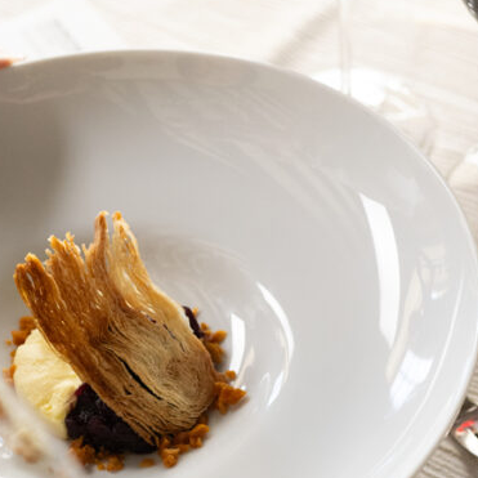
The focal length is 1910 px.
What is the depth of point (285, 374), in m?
0.78
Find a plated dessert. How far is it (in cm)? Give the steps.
Position in the image: (116, 354)
Edges: (47, 249), (184, 451)
Size in the image = sqrt((184 - 47)**2 + (451 - 249)**2) = 244 px
Actual size ~ 9.9 cm
Depth = focal length * actual size / size in the image = 1910 * 9.9 / 244 = 77.5 cm
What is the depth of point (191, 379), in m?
0.78
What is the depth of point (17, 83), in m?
0.88
